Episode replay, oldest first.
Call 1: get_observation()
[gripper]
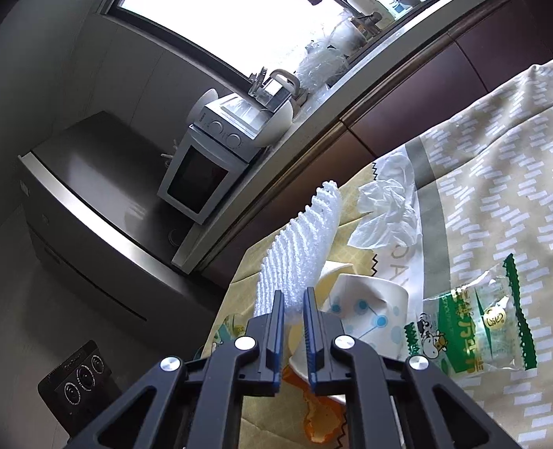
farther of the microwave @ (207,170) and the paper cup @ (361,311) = microwave
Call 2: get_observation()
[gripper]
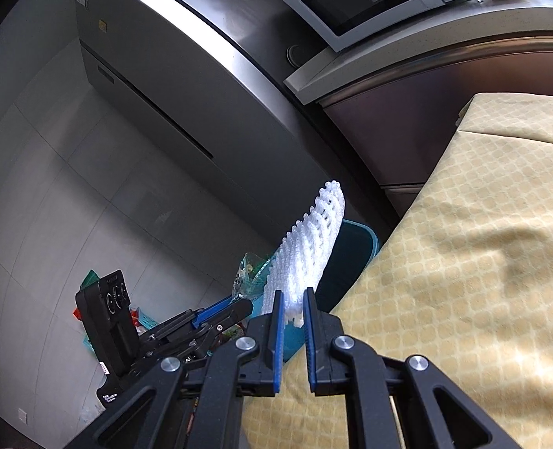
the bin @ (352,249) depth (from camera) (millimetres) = 350
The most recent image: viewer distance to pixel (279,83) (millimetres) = 540
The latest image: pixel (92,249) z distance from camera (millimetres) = 1046
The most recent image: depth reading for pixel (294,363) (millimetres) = 167
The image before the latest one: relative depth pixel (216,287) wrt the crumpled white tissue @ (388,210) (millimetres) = 736
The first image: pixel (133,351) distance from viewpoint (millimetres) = 1239
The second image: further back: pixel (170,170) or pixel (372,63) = pixel (170,170)
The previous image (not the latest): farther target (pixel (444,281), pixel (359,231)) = pixel (359,231)
